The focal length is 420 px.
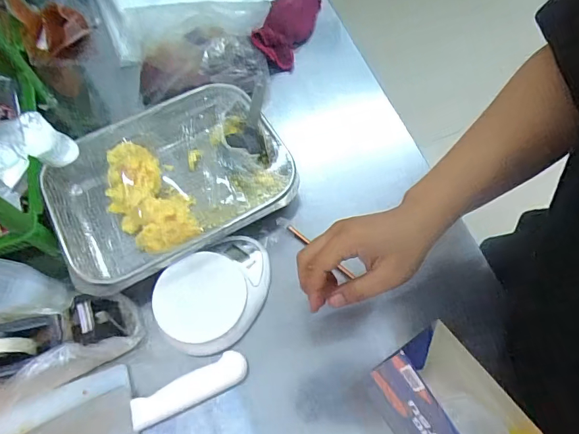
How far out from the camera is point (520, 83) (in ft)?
1.345

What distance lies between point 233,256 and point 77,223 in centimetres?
20.5

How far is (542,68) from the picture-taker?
40.3cm

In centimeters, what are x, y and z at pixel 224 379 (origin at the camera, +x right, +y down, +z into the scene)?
(-7.3, 18.3, 46.8)

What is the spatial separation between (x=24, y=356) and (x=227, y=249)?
238 millimetres

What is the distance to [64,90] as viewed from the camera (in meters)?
0.745

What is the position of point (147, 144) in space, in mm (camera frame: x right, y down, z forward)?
(-199, -102, 585)

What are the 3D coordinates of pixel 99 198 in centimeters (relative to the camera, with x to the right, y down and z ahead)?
(-26.5, -2.6, 57.9)

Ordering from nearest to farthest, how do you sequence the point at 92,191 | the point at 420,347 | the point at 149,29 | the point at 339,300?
the point at 339,300, the point at 420,347, the point at 92,191, the point at 149,29

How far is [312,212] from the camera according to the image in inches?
34.77

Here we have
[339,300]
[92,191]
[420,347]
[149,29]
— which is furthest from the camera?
[149,29]

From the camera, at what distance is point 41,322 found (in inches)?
17.57

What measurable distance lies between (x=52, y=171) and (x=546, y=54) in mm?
573

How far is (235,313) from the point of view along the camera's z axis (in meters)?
0.485

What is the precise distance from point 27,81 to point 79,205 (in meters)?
0.230

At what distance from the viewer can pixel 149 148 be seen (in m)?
0.585

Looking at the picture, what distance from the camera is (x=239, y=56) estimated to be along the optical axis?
623mm

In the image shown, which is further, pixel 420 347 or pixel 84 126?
pixel 84 126

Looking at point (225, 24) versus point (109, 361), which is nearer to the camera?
point (109, 361)

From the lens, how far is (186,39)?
0.623 m

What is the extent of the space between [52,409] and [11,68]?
18.34 inches

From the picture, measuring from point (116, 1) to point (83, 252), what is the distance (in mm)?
533
